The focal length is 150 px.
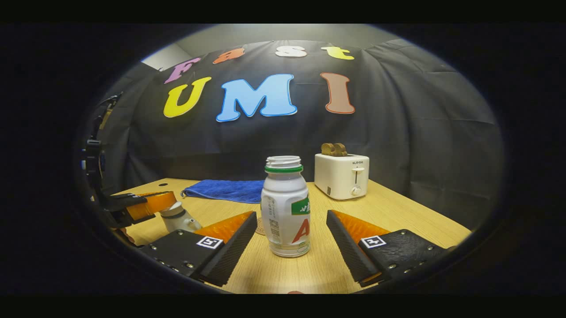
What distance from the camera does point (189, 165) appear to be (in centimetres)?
67.8

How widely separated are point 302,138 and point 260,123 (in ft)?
0.642

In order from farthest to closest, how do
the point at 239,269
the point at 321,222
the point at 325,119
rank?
the point at 325,119, the point at 321,222, the point at 239,269

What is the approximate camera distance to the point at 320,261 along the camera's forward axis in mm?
169

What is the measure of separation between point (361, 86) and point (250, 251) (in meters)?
0.855

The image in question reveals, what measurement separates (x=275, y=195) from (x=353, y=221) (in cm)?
8.8

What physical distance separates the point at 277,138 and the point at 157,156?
2.364ft

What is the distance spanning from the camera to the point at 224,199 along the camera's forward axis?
43.9 centimetres

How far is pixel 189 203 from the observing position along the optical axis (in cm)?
40.4

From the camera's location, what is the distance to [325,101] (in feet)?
1.824

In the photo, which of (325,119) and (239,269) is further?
(325,119)

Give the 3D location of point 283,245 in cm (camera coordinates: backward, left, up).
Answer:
(-17.7, -0.5, -11.2)

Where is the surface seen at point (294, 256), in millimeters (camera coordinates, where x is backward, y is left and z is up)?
(-181, -21, -140)

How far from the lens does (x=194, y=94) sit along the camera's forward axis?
591 millimetres

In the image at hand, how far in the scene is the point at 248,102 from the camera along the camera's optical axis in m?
0.576

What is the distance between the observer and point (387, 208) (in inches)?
11.96

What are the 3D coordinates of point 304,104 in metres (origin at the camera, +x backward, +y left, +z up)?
(-0.566, -0.108, 0.337)

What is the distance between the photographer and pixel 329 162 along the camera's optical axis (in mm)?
395

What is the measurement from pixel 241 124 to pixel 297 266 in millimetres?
627

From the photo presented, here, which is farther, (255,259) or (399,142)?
(399,142)

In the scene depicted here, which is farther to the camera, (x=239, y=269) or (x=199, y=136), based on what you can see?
(x=199, y=136)

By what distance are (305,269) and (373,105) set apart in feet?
2.607

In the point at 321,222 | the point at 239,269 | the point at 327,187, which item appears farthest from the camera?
the point at 327,187
